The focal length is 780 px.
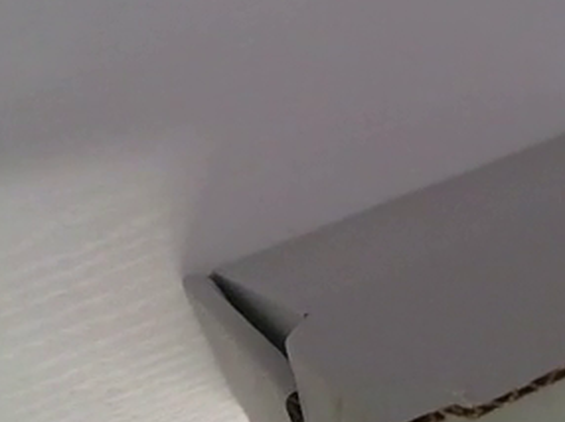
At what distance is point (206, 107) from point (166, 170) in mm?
20

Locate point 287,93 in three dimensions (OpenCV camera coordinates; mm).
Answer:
(2, -32, 214)

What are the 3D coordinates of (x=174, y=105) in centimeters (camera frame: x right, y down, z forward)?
(-2.8, -2.8, 20.6)

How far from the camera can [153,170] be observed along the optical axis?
8.07 inches

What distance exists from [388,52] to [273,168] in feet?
0.156

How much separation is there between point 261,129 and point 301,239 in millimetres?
32

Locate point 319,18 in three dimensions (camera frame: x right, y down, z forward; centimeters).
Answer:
(1.0, -5.3, 21.5)

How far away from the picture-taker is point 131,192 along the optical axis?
204mm

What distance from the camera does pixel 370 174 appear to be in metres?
0.221

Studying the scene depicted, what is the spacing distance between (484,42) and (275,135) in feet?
0.232

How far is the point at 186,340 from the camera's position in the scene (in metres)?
0.209

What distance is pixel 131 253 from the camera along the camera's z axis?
0.205 meters

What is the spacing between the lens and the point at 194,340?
210mm

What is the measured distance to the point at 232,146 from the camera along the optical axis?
0.690 ft

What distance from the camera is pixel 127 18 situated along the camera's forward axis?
20.2 centimetres

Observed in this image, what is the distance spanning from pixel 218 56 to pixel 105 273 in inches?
2.54

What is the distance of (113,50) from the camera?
0.661 ft

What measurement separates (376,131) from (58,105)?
8.6 cm
